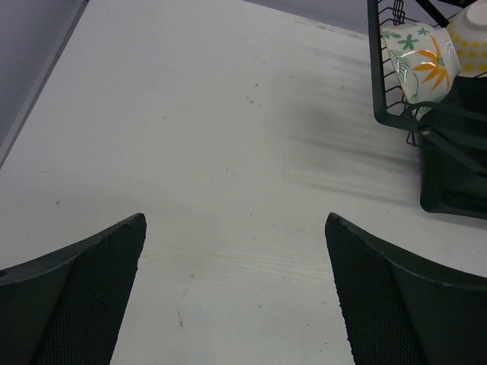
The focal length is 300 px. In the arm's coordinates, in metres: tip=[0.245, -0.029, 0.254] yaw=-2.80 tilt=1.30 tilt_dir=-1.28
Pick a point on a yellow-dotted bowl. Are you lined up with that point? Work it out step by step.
Yellow-dotted bowl: at (467, 28)
Where the gripper would land if lowered straight down: (203, 289)
Error right in the picture ≈ 0.316 m
Error up in the picture ≈ 0.311 m
Picture right, in the arm's axes = (cos(yaw), sin(yaw)) = (cos(-2.80), sin(-2.80)) = (-0.942, -0.335)
Picture up, in the arm's axes = (-sin(yaw), cos(yaw)) = (0.335, -0.942)
Move = error right × picture right + error up × picture up = 0.316 × (-0.942, -0.335) + 0.311 × (0.335, -0.942) = (-0.193, -0.399) m
Goal = tip + move = (0.245, -0.029) + (-0.193, -0.399) = (0.052, -0.428) m
Length of the move = √((-0.193)² + (-0.399)²) = 0.443 m
Lined up (within 0.02 m)? 0.443 ≥ 0.02, so no
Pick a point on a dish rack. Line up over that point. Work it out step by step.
Dish rack: at (450, 134)
Where the gripper would land if lowered straight down: (203, 289)
Error right in the picture ≈ 0.245 m
Error up in the picture ≈ 0.142 m
Picture right, in the arm's axes = (cos(yaw), sin(yaw)) = (cos(-2.80), sin(-2.80)) = (-0.942, -0.335)
Picture up, in the arm's axes = (-sin(yaw), cos(yaw)) = (0.335, -0.942)
Move = error right × picture right + error up × picture up = 0.245 × (-0.942, -0.335) + 0.142 × (0.335, -0.942) = (-0.183, -0.216) m
Goal = tip + move = (0.245, -0.029) + (-0.183, -0.216) = (0.062, -0.245) m
Length of the move = √((-0.183)² + (-0.216)²) = 0.283 m
Lined up before the move (within 0.02 m)? 0.283 ≥ 0.02, so no
